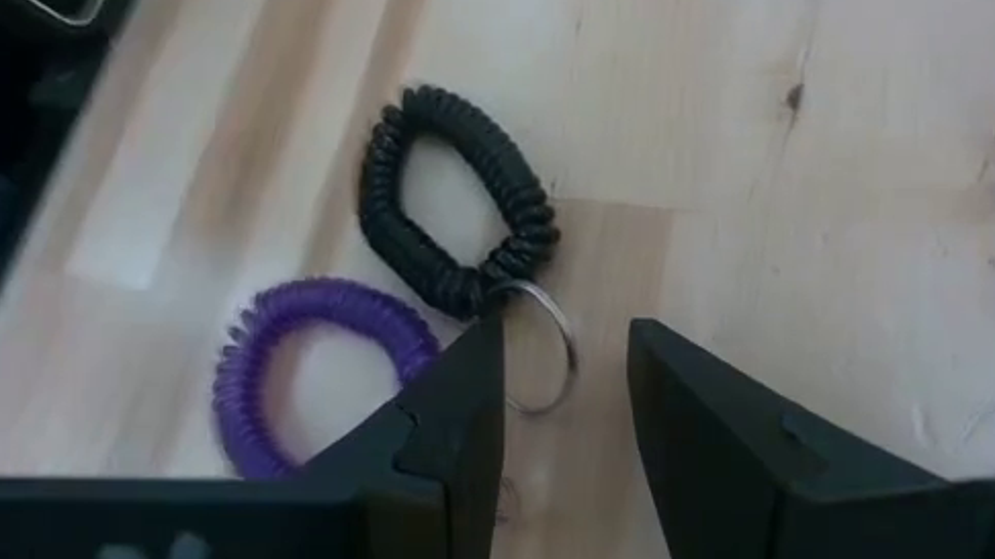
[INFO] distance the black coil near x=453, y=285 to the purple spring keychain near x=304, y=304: 3.6 centimetres
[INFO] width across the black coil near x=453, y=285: 3.5 centimetres
